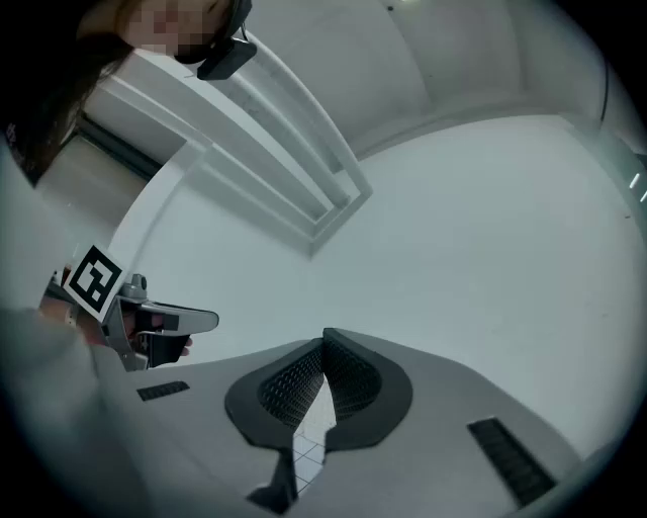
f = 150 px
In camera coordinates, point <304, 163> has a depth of 86.4 cm.
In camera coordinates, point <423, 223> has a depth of 75.1 cm.
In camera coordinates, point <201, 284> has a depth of 54.6 cm.
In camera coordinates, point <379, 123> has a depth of 152.4 cm.
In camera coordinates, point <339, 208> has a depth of 119.7 cm.
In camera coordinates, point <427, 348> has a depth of 52.8 cm.
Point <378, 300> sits 74.7 cm from the camera.
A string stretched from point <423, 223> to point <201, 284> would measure 113.3 cm.
